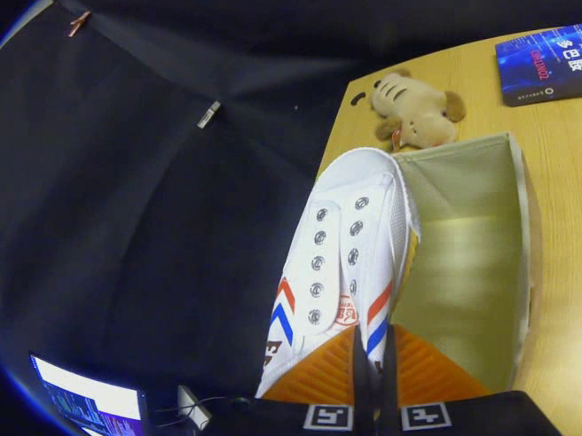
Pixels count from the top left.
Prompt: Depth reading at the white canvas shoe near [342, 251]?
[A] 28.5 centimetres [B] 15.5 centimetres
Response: B

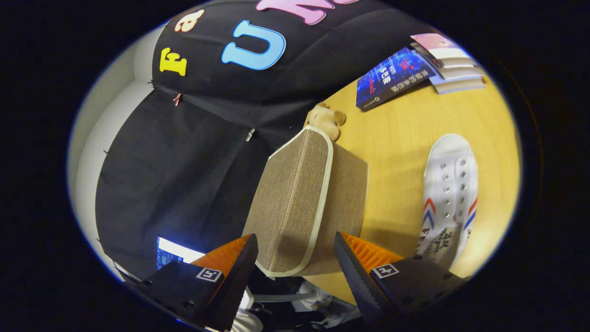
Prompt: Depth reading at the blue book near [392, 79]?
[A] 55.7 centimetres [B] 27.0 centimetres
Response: B

